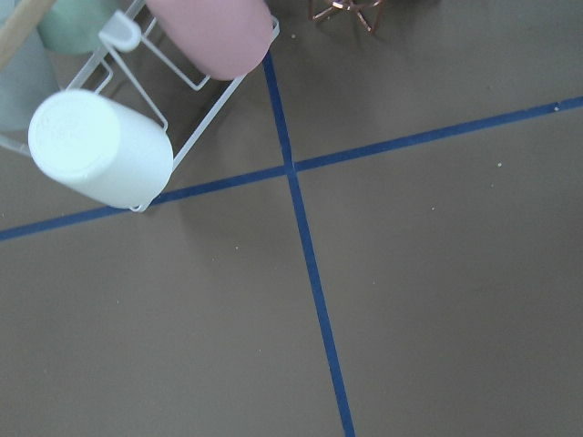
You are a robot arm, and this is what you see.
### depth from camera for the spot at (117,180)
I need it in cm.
It's roughly 28.0 cm from the lens.

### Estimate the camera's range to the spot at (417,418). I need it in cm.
The depth is 39.9 cm.

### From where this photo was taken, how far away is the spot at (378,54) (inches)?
It's roughly 16.4 in from the lens.

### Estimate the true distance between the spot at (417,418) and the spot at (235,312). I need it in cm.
Estimated: 19.9 cm.

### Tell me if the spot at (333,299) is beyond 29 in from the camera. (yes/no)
no

